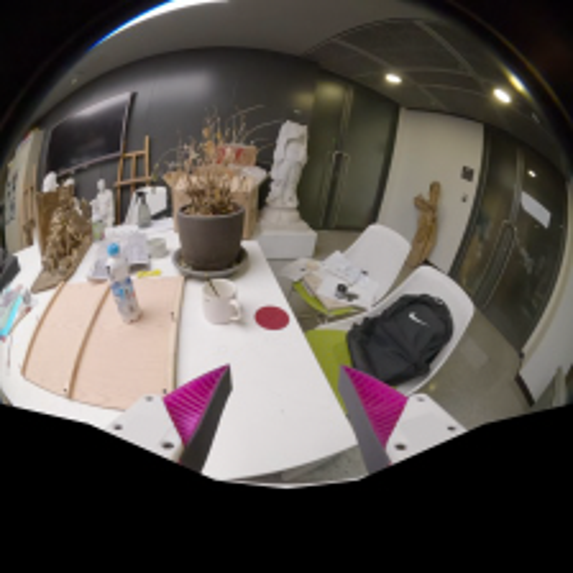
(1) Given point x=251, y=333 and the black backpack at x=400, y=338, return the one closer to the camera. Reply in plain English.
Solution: In the comparison between point x=251, y=333 and the black backpack at x=400, y=338, the closer to the camera is point x=251, y=333.
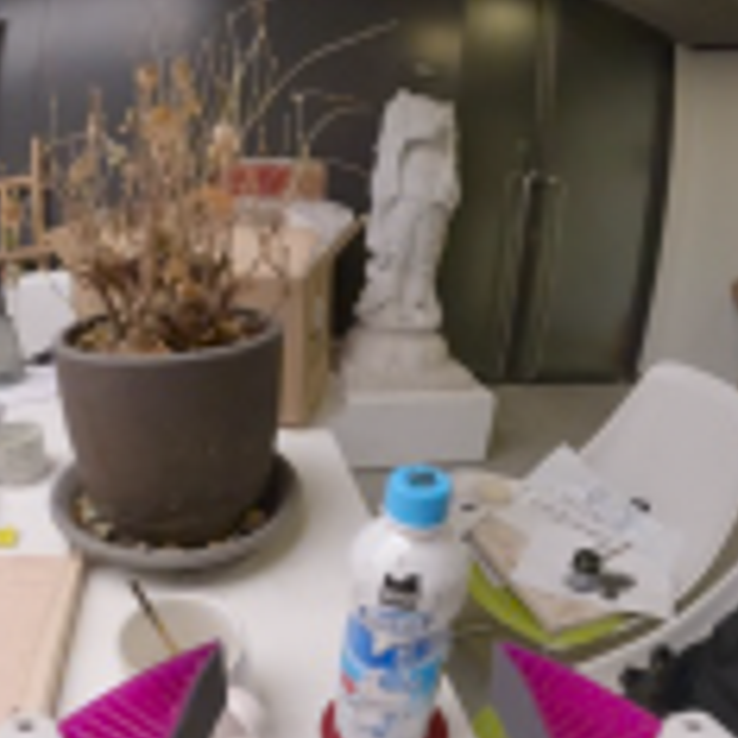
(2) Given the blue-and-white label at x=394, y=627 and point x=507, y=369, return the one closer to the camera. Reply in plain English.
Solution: In the comparison between the blue-and-white label at x=394, y=627 and point x=507, y=369, the closer to the camera is the blue-and-white label at x=394, y=627.
